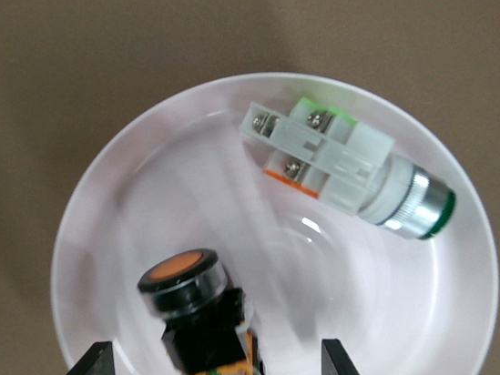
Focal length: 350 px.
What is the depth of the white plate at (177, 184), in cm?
14.2
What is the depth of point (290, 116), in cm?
12.6
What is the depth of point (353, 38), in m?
0.145
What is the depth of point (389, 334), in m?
0.161
